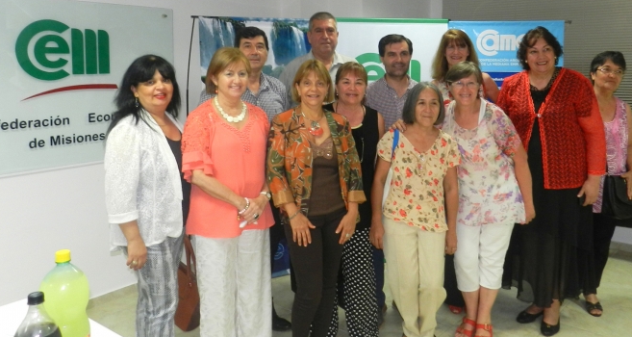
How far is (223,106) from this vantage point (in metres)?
2.20

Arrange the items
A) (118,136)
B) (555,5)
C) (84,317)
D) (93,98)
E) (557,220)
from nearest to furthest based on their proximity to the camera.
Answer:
(84,317) < (118,136) < (557,220) < (93,98) < (555,5)

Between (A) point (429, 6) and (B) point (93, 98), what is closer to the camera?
(B) point (93, 98)

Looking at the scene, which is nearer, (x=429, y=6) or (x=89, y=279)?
(x=89, y=279)

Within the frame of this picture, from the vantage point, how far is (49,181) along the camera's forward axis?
3.21 m

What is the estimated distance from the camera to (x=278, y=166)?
7.46 feet

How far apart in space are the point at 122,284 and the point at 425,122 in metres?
2.46

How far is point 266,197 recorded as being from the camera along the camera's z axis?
2.30 metres

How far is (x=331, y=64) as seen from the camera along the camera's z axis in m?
3.36

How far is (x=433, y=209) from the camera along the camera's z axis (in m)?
2.49

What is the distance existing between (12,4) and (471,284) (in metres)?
2.94

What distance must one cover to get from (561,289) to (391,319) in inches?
38.8

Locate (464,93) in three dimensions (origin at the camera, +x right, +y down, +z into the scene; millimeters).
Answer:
(722, -363, 2540)

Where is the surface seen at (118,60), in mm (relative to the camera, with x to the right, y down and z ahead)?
(-1283, -705, 3435)

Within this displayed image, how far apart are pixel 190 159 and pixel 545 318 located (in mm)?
2223

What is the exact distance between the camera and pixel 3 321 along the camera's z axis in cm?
154

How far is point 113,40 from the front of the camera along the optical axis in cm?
338

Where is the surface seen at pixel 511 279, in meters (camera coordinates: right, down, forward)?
(1.16, 0.66, 3.12)

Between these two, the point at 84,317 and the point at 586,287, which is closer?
the point at 84,317

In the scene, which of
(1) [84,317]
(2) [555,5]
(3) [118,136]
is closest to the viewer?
(1) [84,317]

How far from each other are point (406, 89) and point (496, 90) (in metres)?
0.54

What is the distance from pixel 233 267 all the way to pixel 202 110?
69cm

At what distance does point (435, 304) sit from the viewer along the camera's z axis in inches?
103
